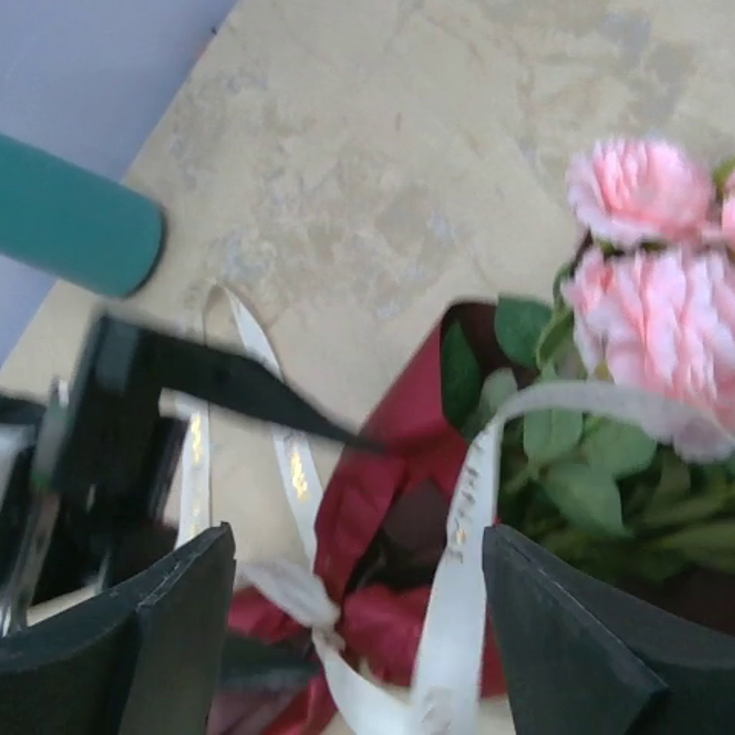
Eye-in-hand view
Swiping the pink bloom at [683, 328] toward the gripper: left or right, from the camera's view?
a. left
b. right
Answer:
a
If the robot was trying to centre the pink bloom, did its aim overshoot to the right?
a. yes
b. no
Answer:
b
